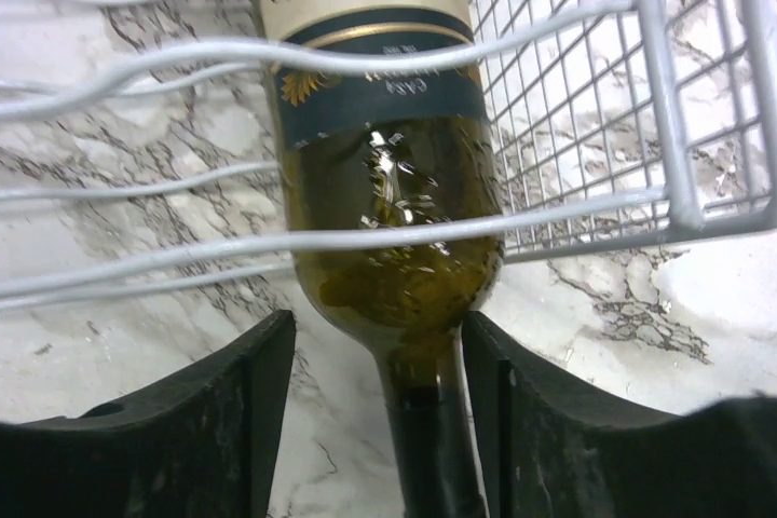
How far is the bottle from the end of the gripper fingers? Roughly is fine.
roughly 57 millimeters

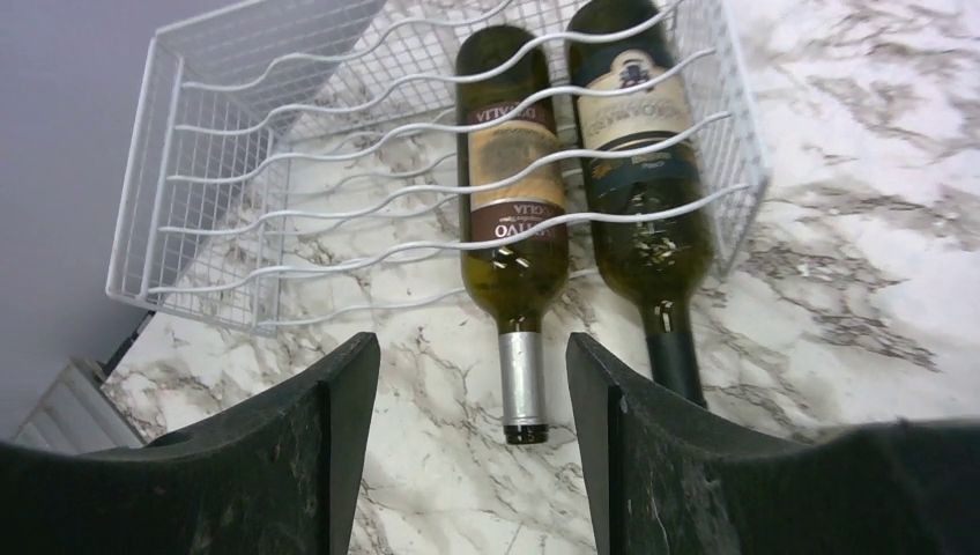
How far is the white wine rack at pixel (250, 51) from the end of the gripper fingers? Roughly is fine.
roughly 400 millimeters

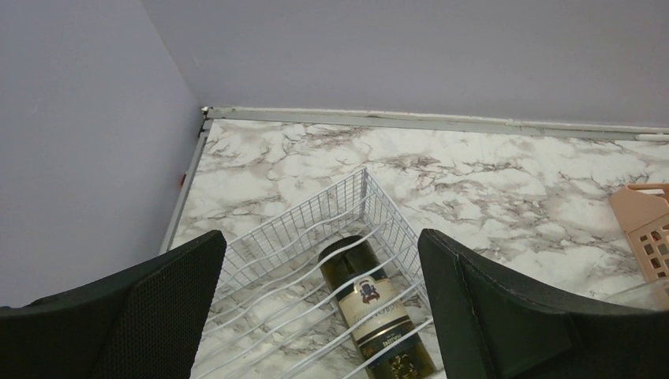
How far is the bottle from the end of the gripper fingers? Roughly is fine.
roughly 307 millimeters

